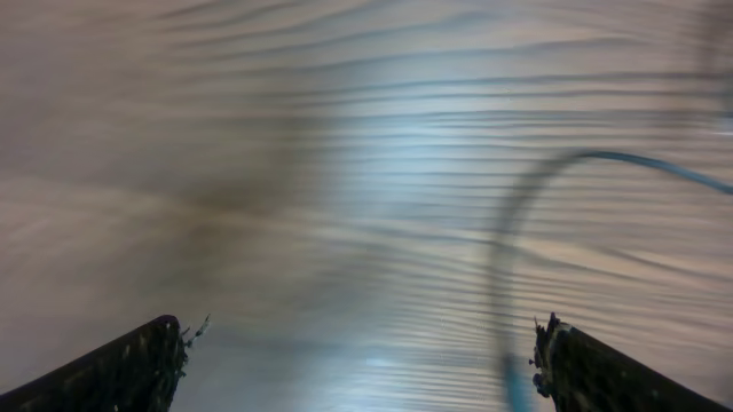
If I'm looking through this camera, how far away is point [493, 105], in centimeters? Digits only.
20.2
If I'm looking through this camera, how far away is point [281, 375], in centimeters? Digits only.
20.9
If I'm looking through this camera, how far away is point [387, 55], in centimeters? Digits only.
19.4
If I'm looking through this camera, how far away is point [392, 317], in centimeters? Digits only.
21.1
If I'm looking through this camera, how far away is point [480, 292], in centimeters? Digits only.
21.4
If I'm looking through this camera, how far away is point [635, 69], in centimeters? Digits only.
20.8
